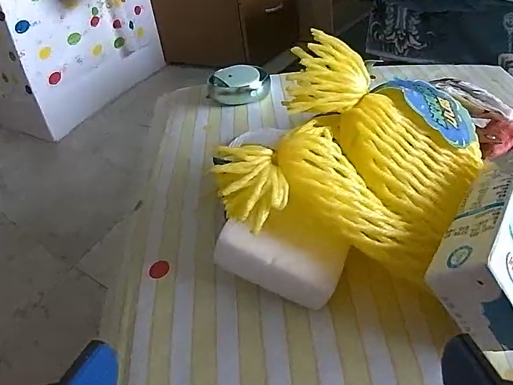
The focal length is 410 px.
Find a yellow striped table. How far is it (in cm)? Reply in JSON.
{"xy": [280, 382], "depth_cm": 20.4}
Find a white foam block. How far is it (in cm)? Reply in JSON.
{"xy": [280, 261], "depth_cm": 21.6}
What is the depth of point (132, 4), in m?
1.31
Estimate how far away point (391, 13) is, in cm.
60.0
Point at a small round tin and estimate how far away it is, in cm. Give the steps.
Pixel: (238, 83)
Edge pixels: (207, 85), (267, 85)
Size in pixels = 267 - 207 = 60 px
Real size ≈ 6.4 cm
Distance = focal length · real size / size in pixels = 410 · 6.4 / 60 = 43.7 cm
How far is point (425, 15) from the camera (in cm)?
56.2
